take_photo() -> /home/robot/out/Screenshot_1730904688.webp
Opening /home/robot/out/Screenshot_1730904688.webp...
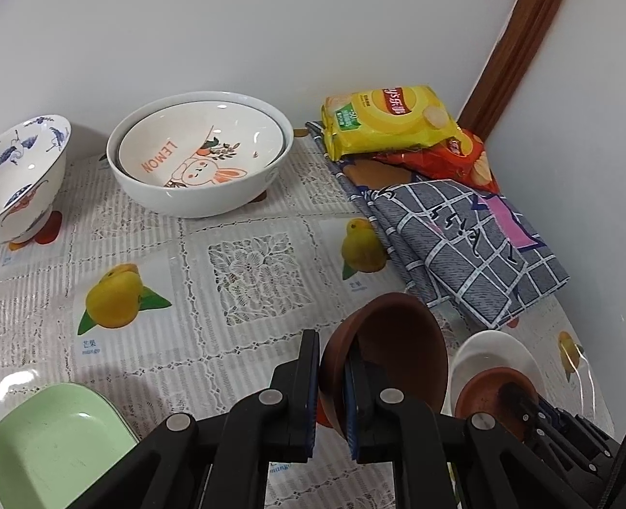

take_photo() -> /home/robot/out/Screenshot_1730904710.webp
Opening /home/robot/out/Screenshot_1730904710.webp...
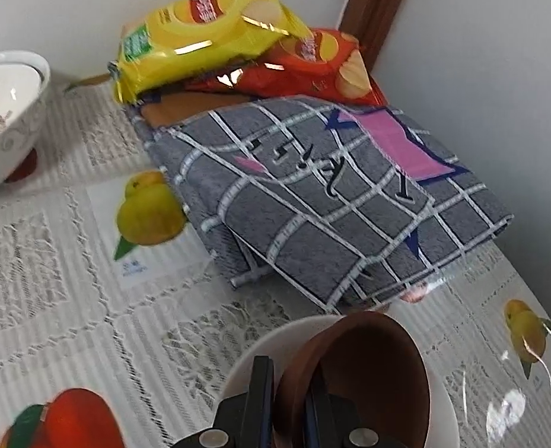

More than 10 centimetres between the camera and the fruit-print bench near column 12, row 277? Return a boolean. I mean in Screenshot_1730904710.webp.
true
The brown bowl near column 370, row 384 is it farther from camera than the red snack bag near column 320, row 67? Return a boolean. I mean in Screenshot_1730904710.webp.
false
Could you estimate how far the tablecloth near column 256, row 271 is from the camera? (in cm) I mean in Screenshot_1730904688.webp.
approximately 26.1 centimetres
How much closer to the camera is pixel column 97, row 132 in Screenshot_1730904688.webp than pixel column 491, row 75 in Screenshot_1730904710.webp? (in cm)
9.9 centimetres
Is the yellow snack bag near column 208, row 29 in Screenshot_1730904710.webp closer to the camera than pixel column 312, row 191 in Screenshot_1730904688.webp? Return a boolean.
true
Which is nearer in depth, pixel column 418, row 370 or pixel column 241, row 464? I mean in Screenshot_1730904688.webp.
pixel column 241, row 464
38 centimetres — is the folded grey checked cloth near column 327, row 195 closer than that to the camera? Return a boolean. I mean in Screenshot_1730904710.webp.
true
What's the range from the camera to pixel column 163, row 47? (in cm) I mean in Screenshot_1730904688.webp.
approximately 25.1 centimetres
